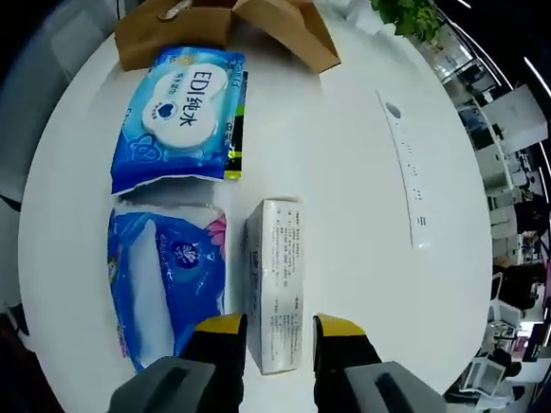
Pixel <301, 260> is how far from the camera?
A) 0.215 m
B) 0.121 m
B) 0.121 m
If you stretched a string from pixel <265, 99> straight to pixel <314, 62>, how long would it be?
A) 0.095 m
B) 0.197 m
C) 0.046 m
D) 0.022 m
A) 0.095 m
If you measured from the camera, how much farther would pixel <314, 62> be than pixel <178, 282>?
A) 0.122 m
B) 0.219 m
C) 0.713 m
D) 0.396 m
A) 0.122 m
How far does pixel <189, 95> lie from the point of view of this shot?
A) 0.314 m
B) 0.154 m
B) 0.154 m
